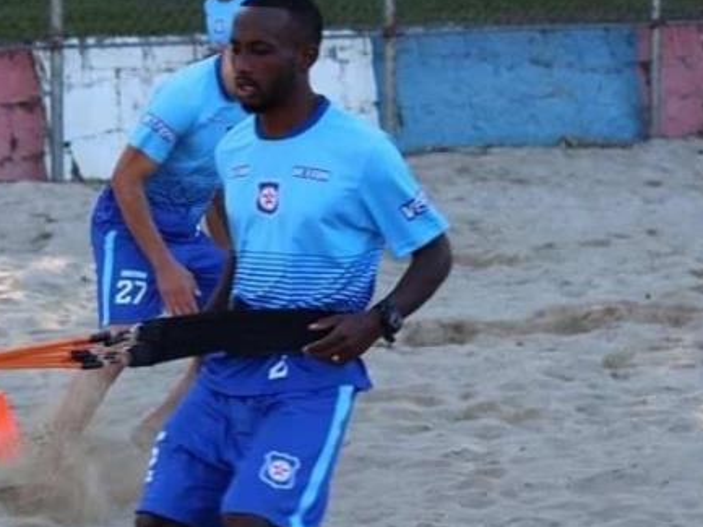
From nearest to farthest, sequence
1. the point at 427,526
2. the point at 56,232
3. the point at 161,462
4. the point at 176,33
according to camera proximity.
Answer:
the point at 161,462 → the point at 427,526 → the point at 56,232 → the point at 176,33

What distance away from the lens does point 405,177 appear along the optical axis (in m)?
10.0

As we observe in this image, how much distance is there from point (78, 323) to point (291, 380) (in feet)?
31.6

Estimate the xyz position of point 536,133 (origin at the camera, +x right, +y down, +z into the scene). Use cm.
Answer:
(126, -88, 2934)

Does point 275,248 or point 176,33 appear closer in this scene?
point 275,248

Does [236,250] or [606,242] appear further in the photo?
[606,242]

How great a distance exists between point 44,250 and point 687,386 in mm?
6478

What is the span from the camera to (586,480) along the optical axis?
14076 millimetres

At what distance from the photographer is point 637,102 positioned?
29962 millimetres

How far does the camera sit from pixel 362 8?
33779 mm

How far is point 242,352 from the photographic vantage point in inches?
391

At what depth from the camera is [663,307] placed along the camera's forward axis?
19.7 meters

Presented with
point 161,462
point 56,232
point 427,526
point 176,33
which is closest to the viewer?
point 161,462

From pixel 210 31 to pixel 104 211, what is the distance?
9.13 m

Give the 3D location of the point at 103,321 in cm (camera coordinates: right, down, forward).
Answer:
(-83, 20, 1444)

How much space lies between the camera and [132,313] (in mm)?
14125

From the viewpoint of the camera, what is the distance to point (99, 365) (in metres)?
11.0

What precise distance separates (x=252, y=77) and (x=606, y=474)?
182 inches

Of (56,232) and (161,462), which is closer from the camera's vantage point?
(161,462)

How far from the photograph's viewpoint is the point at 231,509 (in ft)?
31.0

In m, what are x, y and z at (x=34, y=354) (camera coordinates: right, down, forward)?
(-0.86, 0.25, 11.63)

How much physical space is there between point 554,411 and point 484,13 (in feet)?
54.4

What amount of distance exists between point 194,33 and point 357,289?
1960cm
